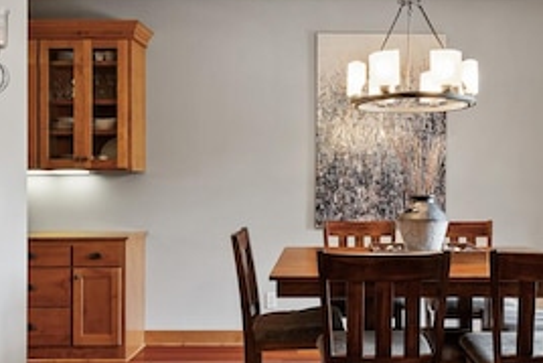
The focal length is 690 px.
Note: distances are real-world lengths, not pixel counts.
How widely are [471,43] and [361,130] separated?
3.59 ft

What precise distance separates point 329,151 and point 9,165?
107 inches

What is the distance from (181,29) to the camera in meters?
5.38

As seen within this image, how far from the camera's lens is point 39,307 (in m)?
4.93

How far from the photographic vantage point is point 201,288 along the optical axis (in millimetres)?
5357

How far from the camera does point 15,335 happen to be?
3071mm

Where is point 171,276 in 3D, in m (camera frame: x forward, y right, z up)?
(5.38, -0.75, -0.72)

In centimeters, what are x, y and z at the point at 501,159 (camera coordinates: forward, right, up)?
(521, 178, 17)

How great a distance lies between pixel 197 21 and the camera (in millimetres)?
5372

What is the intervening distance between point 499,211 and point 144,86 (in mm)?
2892

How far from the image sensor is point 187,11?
5.38 m

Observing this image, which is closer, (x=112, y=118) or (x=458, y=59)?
(x=458, y=59)

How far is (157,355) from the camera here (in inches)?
198

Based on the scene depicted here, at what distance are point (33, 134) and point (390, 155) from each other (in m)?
2.59

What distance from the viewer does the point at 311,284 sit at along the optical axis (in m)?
2.80

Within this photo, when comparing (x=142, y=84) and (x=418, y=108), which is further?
(x=142, y=84)

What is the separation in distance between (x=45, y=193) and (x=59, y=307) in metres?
0.95

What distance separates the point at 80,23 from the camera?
5.00m

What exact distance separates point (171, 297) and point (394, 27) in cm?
268

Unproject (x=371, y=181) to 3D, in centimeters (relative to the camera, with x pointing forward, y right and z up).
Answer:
(522, 77, 0)
